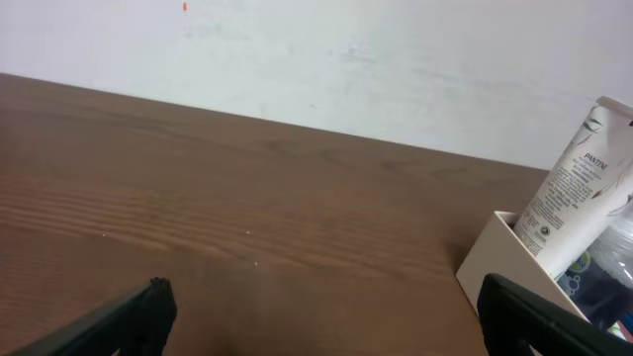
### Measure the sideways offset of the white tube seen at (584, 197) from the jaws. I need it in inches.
7.7 inches to the right

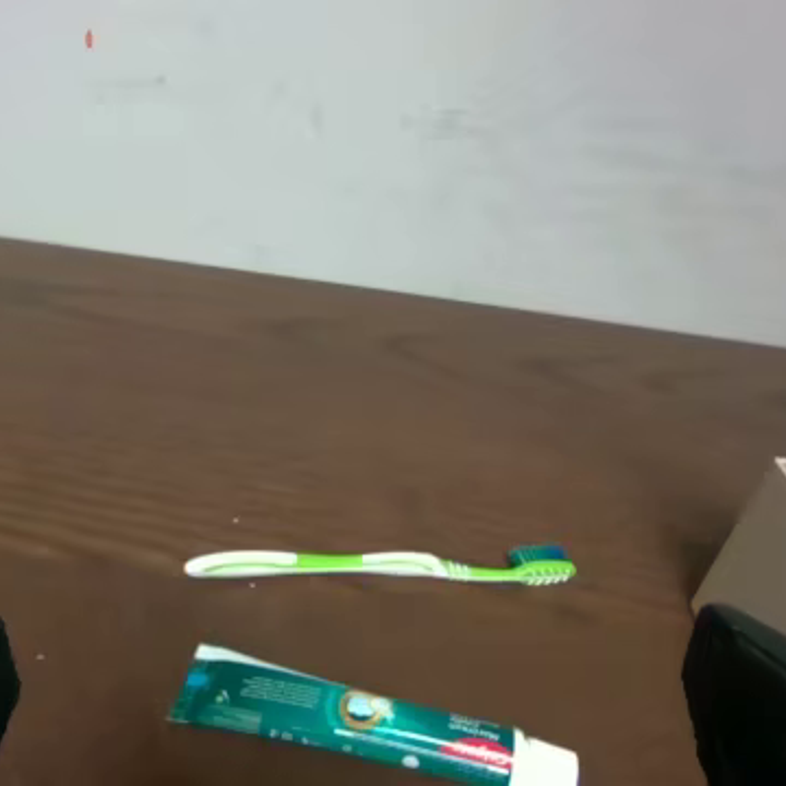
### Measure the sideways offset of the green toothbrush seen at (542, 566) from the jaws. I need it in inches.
4.1 inches to the right

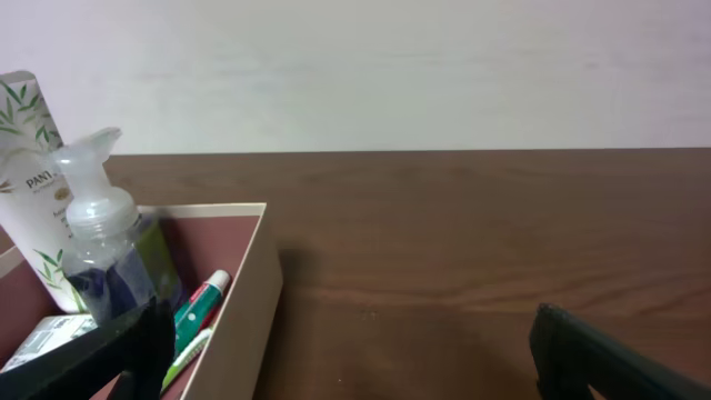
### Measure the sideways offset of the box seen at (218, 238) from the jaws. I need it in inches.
4.8 inches to the left

